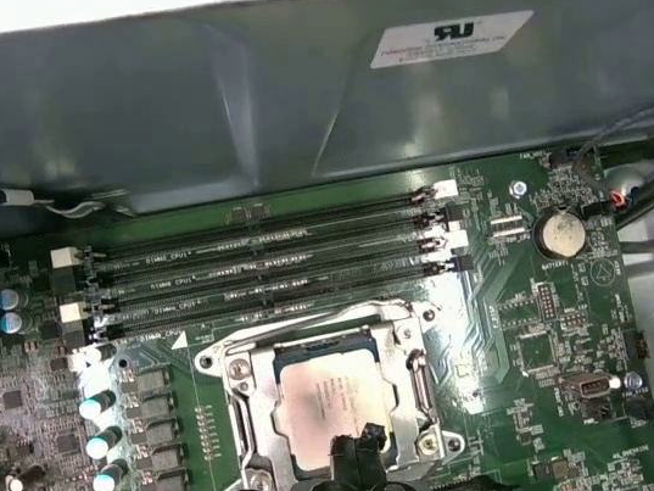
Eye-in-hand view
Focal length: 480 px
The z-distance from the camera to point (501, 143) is 20.5 centimetres.
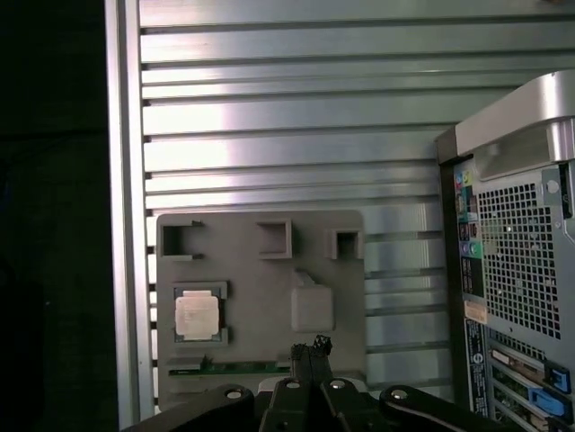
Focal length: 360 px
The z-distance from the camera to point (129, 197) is 38.4 centimetres.
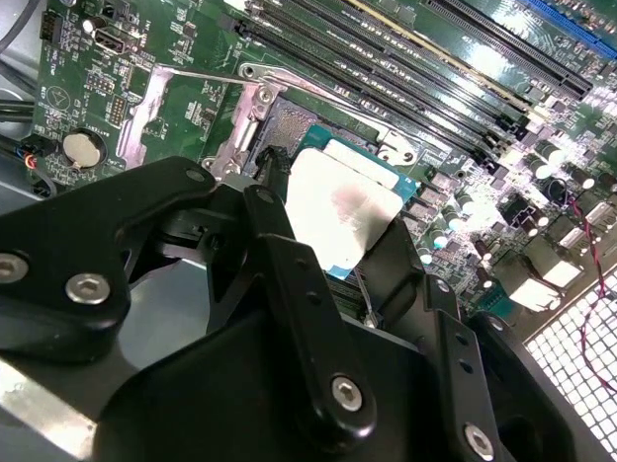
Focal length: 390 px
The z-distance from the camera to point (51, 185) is 22.4 centimetres.
